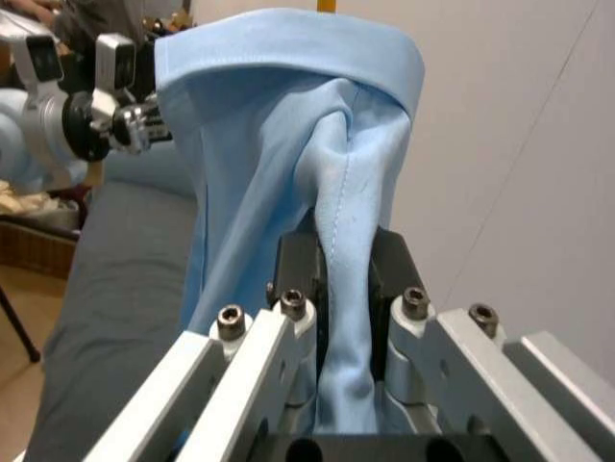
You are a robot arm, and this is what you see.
The distance between the lens and pixel (443,195) is 0.676 m.
Pixel (320,141) sits 0.132 m from the camera.
The 3D distance between pixel (147,316) and pixel (320,141) comes to 0.962 m.
Pixel (118,184) has a depth from the camera of 1.395 m.
